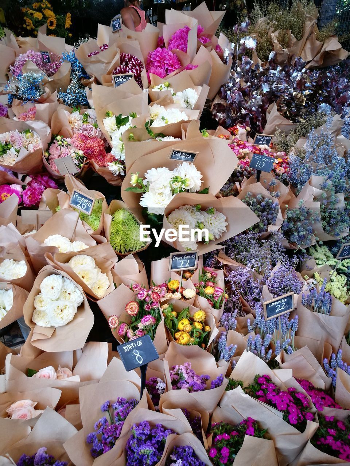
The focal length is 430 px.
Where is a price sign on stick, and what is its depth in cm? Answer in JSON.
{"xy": [138, 355], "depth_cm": 112.0}
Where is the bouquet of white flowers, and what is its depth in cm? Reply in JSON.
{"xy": [164, 185], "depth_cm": 157.8}
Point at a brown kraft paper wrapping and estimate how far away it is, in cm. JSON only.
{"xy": [62, 332], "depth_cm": 141.2}
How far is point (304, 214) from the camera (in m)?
1.83
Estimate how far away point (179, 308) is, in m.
1.48
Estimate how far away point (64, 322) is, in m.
1.40
